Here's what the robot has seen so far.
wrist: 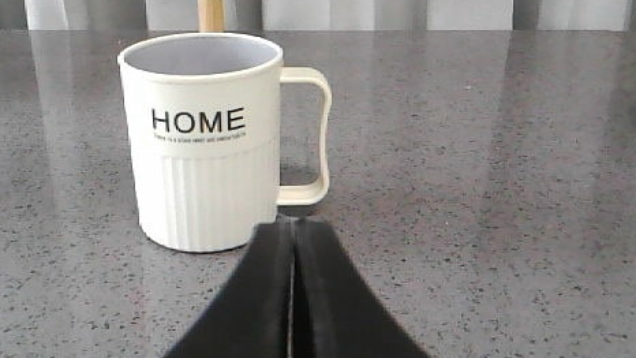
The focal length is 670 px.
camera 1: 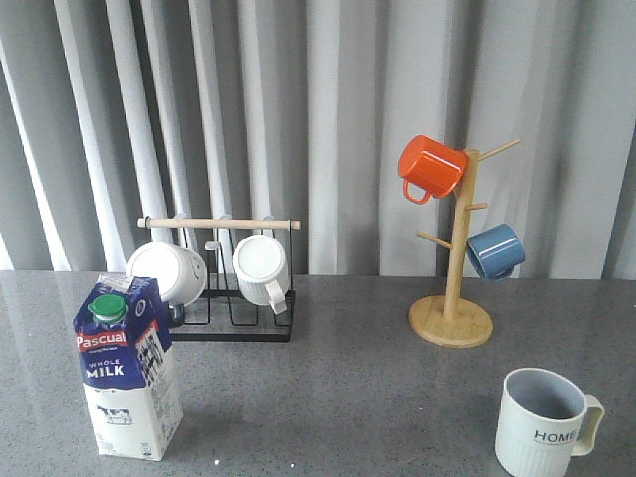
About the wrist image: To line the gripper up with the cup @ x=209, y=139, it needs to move 0.043 meters left.
